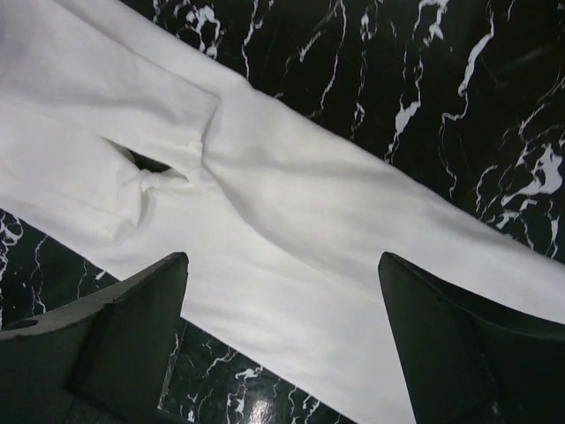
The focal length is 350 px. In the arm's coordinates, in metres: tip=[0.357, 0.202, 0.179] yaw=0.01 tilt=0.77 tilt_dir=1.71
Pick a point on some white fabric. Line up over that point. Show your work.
White fabric: at (285, 218)
Spot straight below the gripper: (307, 218)
Error right in the picture ≈ -0.019 m
Error up in the picture ≈ 0.000 m
Picture right, in the arm's axes = (cos(yaw), sin(yaw)) = (cos(0.01), sin(0.01)) = (1.000, 0.010)
Picture up, in the arm's axes = (-sin(yaw), cos(yaw)) = (-0.010, 1.000)
Move = error right · picture right + error up · picture up = -0.019 · (1.000, 0.010) + 0.000 · (-0.010, 1.000) = (-0.019, 0.000) m
Goal = tip + move = (0.357, 0.202) + (-0.019, 0.000) = (0.338, 0.202) m
Distance to move = √((-0.019)² + 0.000²) = 0.019 m
Lined up before the move (within 0.02 m)? 0.019 < 0.02, so yes
